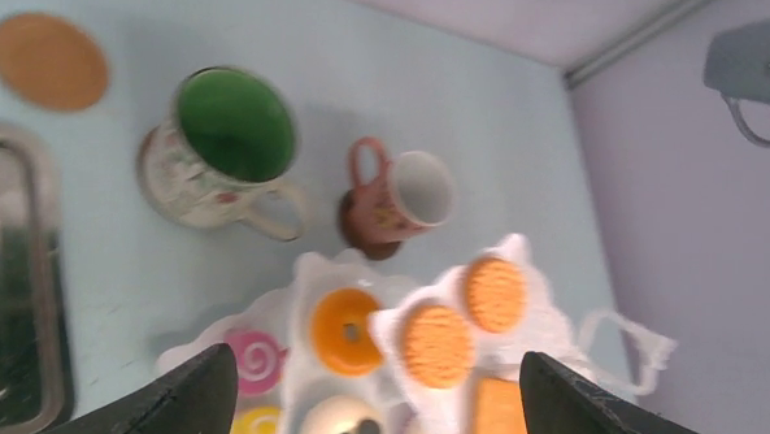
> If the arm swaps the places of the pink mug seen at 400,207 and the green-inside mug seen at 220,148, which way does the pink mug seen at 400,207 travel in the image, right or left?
left
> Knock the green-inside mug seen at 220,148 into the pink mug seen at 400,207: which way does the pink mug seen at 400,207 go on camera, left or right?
right
